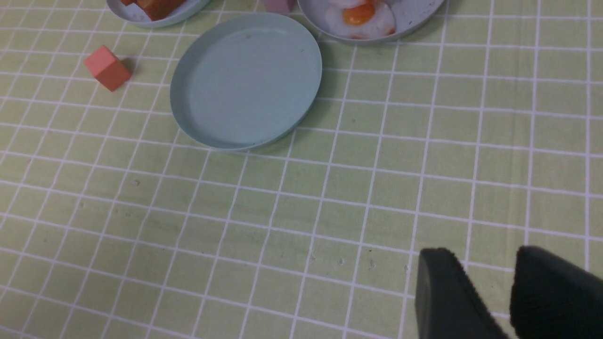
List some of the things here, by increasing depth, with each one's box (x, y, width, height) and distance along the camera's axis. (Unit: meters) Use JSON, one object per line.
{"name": "light blue plate", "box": [170, 13, 152, 137], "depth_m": 0.515}
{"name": "pink cube", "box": [84, 45, 47, 47], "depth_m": 0.534}

